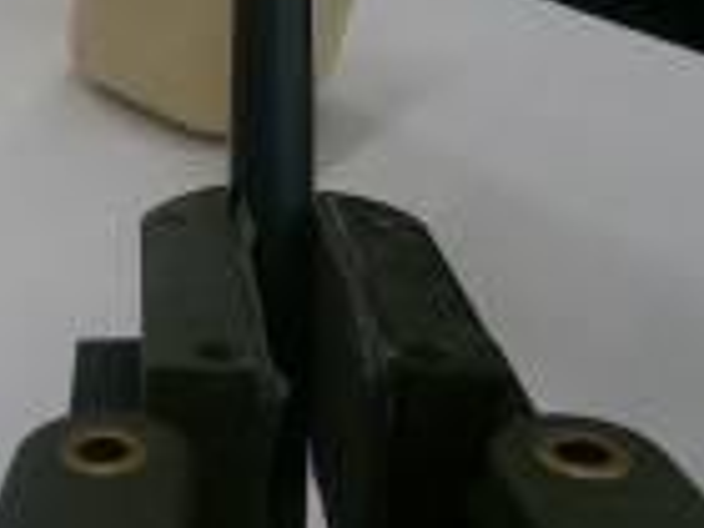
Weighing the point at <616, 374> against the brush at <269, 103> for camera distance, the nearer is the brush at <269, 103>.
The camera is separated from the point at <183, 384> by 69 mm.
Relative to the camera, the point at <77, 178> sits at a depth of 343 mm.
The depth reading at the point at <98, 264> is 312 mm.
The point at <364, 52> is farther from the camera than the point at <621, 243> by 73 mm.
